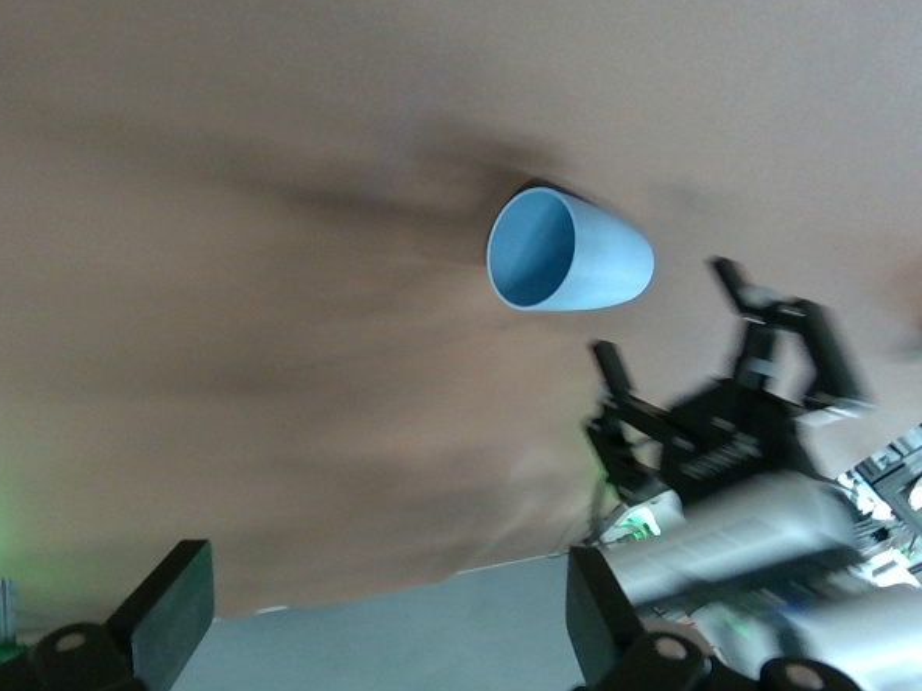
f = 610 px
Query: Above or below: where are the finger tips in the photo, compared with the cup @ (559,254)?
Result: Below.
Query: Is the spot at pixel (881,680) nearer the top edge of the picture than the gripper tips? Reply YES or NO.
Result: NO.
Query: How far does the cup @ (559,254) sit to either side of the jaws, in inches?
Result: 3.9 inches right.
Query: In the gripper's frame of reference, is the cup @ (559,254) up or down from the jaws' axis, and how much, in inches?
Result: 4.2 inches up.
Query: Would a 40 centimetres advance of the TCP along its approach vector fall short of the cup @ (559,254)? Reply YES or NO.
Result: NO.
